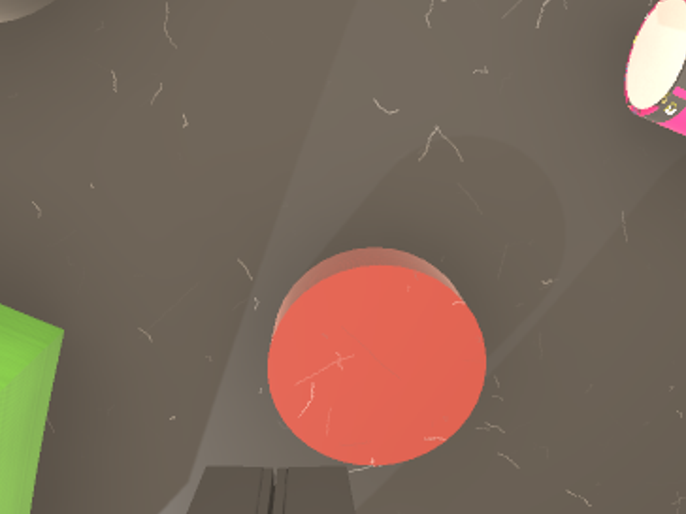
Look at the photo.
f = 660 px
depth reading for the cap at (375, 358): 155 mm
the point at (464, 177) depth from viewpoint: 164 mm
measured depth of the point at (166, 283): 169 mm
